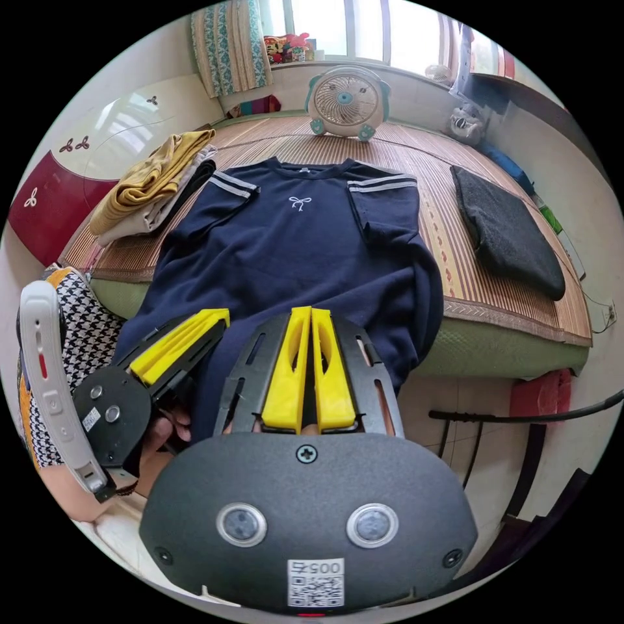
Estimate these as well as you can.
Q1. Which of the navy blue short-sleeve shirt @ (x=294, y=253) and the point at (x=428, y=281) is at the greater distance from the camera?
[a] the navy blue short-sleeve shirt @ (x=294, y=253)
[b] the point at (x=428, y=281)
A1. a

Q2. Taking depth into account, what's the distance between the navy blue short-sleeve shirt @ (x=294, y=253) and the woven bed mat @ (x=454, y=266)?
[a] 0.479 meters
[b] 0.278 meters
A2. b

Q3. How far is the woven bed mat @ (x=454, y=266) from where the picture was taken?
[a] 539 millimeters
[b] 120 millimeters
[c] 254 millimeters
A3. c

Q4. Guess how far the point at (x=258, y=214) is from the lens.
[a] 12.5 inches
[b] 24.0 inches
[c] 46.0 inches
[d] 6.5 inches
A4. a

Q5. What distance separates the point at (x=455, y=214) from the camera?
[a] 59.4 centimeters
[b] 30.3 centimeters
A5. b

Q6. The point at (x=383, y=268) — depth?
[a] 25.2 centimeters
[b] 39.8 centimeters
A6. a

